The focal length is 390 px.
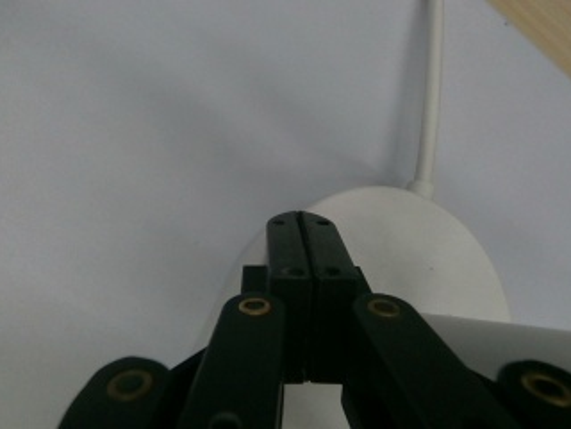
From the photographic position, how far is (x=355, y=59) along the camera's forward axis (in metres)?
0.171

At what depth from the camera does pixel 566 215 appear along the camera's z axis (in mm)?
204

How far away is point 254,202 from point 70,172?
63mm

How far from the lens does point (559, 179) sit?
20.6cm

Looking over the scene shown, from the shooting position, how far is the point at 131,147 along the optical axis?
0.130 metres

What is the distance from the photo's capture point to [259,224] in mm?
143

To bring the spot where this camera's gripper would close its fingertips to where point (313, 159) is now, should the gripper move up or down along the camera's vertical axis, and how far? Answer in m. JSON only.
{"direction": "up", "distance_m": 0.028}

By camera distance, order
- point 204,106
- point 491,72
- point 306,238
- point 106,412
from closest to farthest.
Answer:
point 106,412, point 306,238, point 204,106, point 491,72

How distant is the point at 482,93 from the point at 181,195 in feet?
0.510

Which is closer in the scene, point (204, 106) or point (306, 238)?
point (306, 238)

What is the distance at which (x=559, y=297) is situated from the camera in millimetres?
195

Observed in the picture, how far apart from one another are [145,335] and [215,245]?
0.037 metres

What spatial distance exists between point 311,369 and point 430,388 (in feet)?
0.101

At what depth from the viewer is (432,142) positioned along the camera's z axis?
0.162 meters

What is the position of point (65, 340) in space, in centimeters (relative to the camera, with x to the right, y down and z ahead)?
(-6.8, 3.9, 11.4)

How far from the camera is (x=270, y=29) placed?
6.21 inches

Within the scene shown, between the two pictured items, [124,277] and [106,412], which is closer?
[106,412]

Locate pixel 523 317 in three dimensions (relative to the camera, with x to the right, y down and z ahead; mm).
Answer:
(108, 47, 185)

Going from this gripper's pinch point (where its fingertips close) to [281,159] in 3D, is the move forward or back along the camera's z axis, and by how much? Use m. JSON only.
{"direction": "forward", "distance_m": 0.037}

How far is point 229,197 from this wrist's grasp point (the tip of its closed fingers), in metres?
0.037

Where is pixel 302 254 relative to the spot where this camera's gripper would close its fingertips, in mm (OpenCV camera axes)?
(3, 2, -28)

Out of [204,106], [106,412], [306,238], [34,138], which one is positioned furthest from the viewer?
[204,106]

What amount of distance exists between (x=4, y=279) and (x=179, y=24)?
107mm

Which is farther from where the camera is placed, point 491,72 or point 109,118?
point 491,72

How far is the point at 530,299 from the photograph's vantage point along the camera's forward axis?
18.8 cm

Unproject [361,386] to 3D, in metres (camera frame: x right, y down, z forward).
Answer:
(0.013, 0.030, 0.069)

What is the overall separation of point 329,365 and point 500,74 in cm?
18.9
